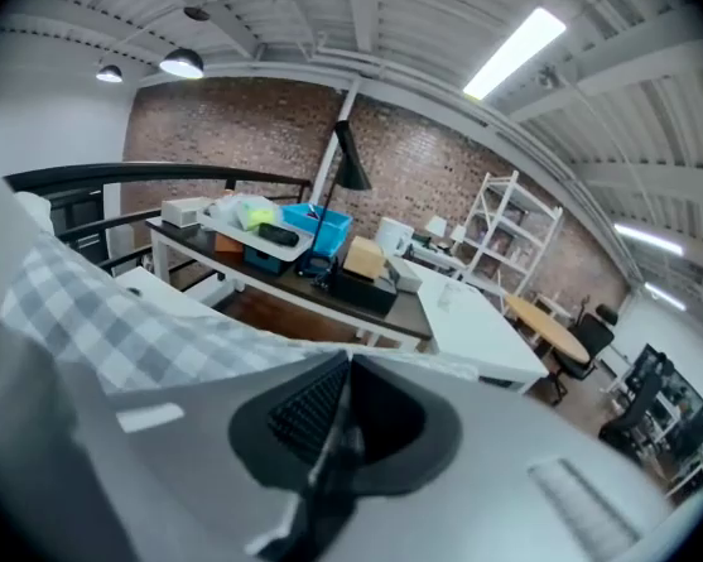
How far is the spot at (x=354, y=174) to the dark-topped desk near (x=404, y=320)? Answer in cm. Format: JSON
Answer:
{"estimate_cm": 51}
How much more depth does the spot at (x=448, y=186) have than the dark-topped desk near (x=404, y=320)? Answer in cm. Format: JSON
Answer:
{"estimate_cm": 167}
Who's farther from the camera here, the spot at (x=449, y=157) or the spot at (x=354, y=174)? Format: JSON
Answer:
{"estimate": "spot at (x=449, y=157)"}
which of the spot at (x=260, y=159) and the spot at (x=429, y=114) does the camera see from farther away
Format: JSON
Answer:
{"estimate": "spot at (x=260, y=159)"}
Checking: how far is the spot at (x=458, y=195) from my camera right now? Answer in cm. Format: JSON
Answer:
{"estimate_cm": 231}
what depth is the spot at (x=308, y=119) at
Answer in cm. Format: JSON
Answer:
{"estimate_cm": 210}
